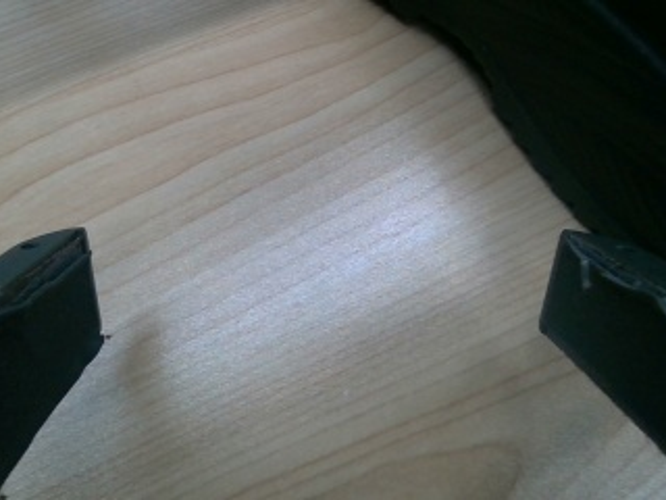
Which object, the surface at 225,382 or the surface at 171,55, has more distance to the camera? surface at 171,55
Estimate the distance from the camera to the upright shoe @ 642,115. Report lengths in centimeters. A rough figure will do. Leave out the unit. 10
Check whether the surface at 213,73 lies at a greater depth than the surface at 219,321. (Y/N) Y
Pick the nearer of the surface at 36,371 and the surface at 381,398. surface at 36,371
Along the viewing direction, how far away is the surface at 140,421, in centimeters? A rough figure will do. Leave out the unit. 10
